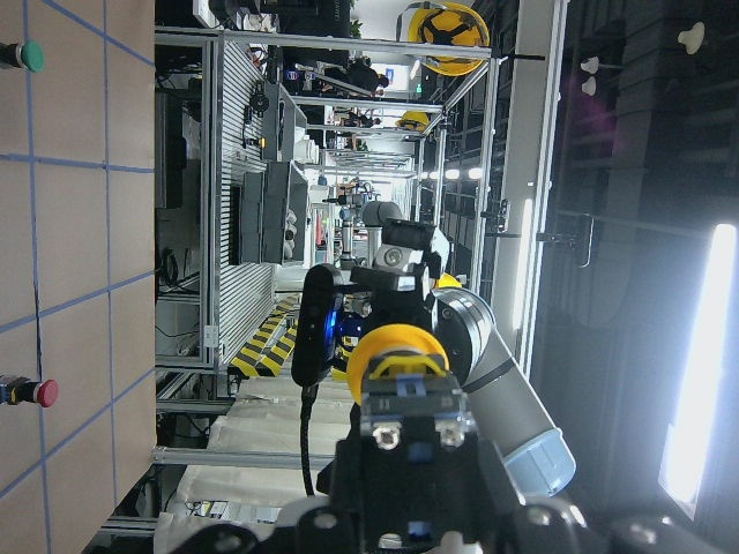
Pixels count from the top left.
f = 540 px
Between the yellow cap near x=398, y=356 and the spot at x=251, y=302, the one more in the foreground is the yellow cap near x=398, y=356.
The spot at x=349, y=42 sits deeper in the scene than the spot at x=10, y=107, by 1.04 metres.
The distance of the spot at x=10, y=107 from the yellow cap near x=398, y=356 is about 0.81 metres.
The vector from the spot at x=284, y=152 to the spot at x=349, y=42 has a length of 1.02 metres.
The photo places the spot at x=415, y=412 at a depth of 0.14 metres.
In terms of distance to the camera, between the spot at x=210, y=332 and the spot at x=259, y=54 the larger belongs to the spot at x=259, y=54.
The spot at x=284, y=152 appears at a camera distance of 2.72 metres.
